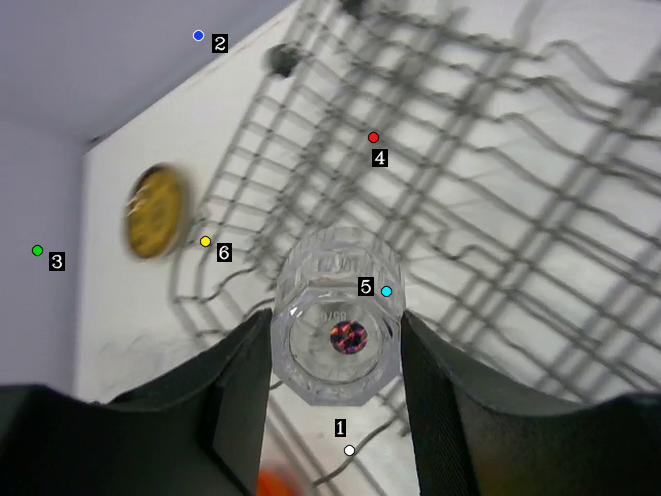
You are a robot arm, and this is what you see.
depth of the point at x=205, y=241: 22.4 inches.
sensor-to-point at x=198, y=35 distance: 24.5 inches.
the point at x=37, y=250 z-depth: 30.9 inches.
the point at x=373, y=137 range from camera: 16.3 inches.
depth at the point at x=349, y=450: 15.5 inches.
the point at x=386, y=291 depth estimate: 5.5 inches.
